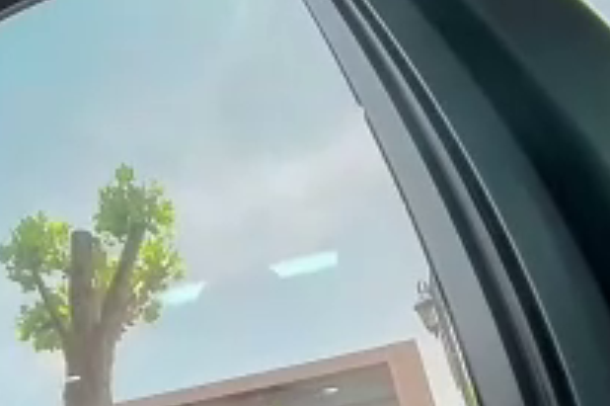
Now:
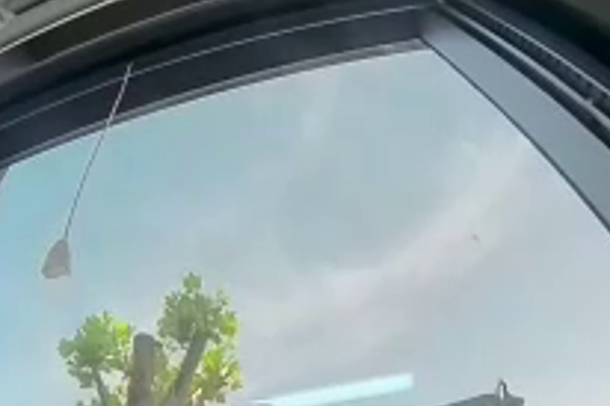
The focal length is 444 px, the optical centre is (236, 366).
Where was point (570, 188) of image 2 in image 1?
[330, 45]
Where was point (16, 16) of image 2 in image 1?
out of view
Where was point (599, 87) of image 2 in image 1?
out of view
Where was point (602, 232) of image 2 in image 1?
[344, 80]
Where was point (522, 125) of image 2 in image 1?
out of view
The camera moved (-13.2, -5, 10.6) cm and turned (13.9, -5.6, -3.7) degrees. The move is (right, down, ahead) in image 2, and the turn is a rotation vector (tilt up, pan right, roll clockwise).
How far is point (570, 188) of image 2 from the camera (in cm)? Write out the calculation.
Match in image 1: (330, 45)
Lens distortion: too large to triangulate
Estimated depth ≈ 30.0 cm
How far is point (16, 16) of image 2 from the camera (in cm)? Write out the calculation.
Match in image 1: out of view, so can't triangulate
Estimated depth ≈ 94.8 cm
